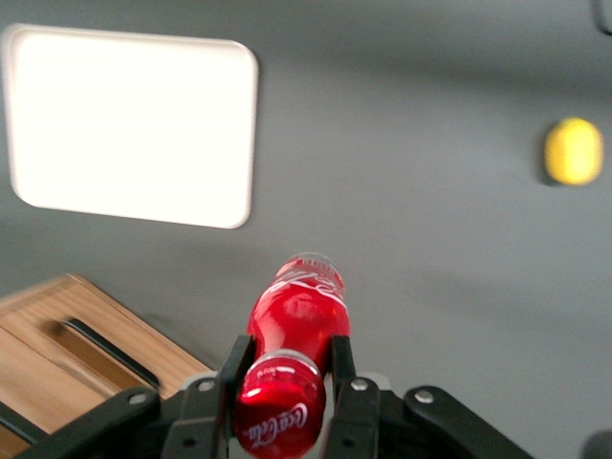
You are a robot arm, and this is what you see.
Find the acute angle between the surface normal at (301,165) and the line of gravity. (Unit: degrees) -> about 0 deg
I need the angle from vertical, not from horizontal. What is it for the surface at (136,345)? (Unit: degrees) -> about 5 deg
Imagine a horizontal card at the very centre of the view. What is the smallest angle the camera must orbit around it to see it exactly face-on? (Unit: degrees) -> about 12 deg
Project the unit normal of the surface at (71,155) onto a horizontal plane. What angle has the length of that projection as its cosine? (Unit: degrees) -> about 89 deg
